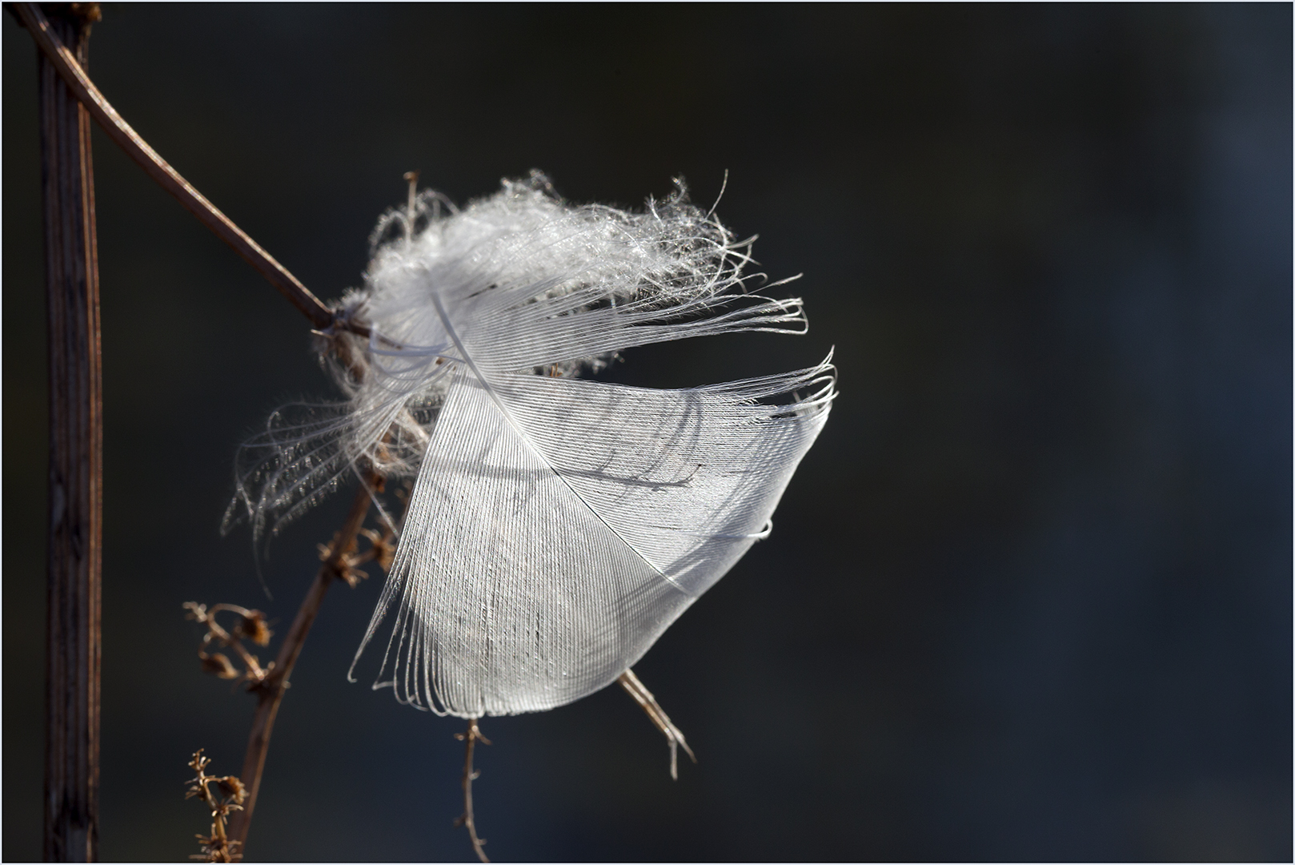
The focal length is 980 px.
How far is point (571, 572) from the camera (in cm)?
8.3
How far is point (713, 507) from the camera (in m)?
0.083
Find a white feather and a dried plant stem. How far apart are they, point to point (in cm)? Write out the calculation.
White feather: pixel (544, 450), depth ≈ 8.5 cm
Dried plant stem: pixel (290, 655), depth ≈ 9.1 cm
Gap in the image plane ≈ 3.1 cm
Depth gap = 9.1 − 8.5 = 0.6 cm
Straight-line distance = √(gap in the image plane² + depth gap²) = √(3.1² + 0.6²) = 3.2 cm
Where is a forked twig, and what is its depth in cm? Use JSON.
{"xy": [657, 718], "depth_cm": 9.0}
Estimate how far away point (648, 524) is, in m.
0.083
